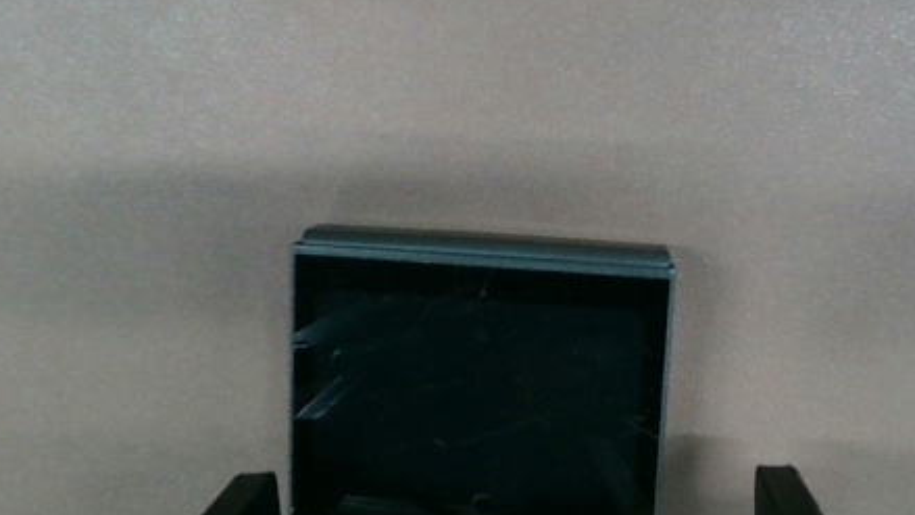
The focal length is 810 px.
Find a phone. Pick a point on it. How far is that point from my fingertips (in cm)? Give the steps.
Where the fingertips would meet: pixel (518, 484), depth ≈ 16.4 cm
Phone: pixel (480, 374), depth ≈ 14.7 cm
Forward = object depth - fingertip depth = 14.7 - 16.4 = -1.7 cm
Right of the fingertips ≈ -0.6 cm
Down from the fingertips ≈ -2.6 cm
Straight-line distance = √(forward² + right² + down²) = √((-1.7)² + (-0.6)² + (-2.6)²) = 3.2 cm
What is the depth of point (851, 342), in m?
0.159
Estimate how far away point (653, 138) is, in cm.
15.8
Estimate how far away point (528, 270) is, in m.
0.143
